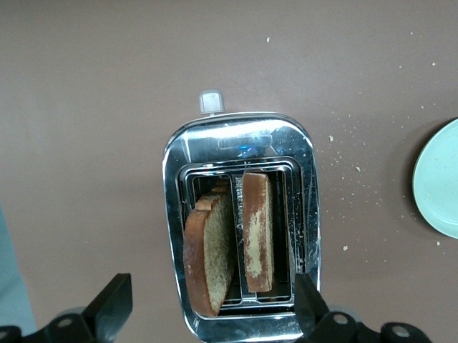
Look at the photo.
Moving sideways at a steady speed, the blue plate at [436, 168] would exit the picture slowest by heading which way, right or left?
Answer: left
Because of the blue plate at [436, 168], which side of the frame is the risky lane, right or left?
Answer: right
